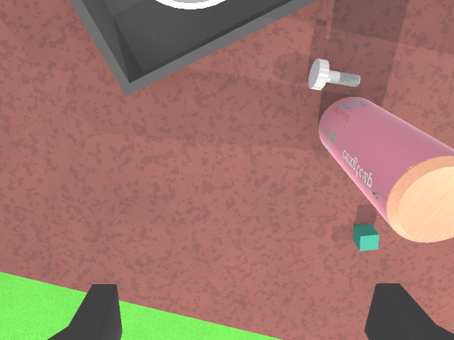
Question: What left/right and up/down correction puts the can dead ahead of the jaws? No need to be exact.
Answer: 9 centimetres to the right and 2 centimetres up

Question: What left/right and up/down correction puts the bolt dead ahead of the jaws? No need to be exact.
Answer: 8 centimetres to the right and 5 centimetres up

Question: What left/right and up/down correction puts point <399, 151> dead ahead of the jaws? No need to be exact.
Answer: 9 centimetres to the right and 2 centimetres up

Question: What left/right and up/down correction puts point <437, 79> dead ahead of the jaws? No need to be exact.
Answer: 18 centimetres to the right and 4 centimetres up

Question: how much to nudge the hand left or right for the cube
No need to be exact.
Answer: 14 centimetres to the right

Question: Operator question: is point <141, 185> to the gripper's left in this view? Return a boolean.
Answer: true

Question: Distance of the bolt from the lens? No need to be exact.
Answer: approx. 26 centimetres

